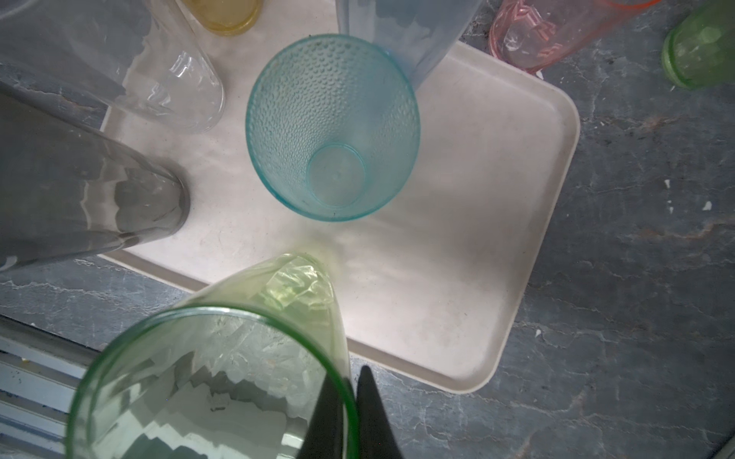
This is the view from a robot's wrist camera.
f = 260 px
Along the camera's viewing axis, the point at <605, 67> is 245 millimetres out.
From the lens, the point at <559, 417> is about 247 millimetres away.
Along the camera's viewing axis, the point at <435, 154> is 234 millimetres out.
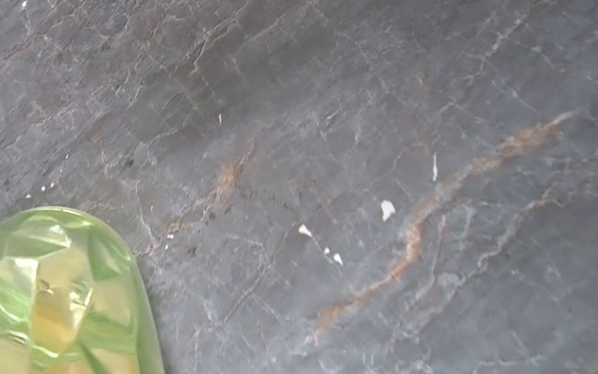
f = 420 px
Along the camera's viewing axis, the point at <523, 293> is 267 millimetres out.
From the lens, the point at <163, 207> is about 268 millimetres away.
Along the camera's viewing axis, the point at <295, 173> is 272 millimetres out.
